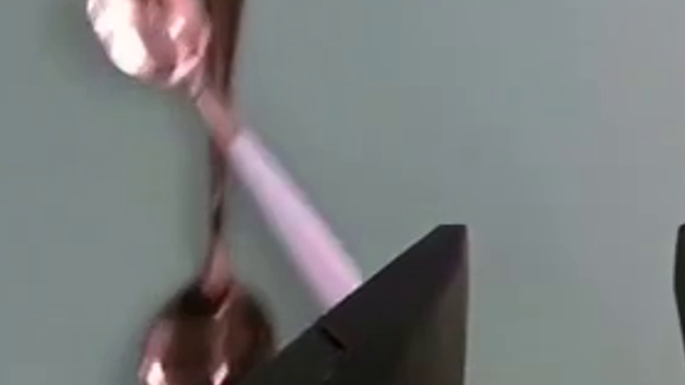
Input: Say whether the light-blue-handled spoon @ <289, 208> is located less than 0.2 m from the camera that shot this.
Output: no
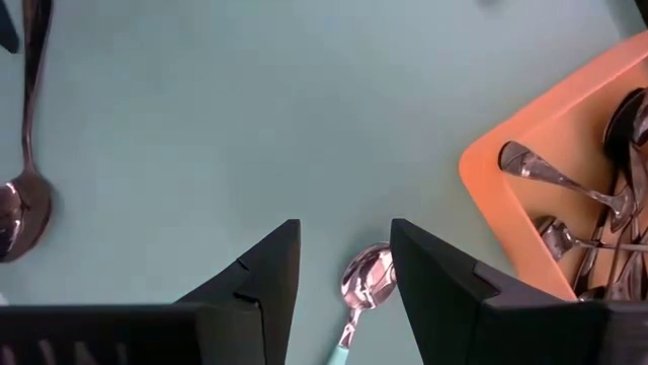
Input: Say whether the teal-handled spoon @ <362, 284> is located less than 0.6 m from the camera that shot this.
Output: yes
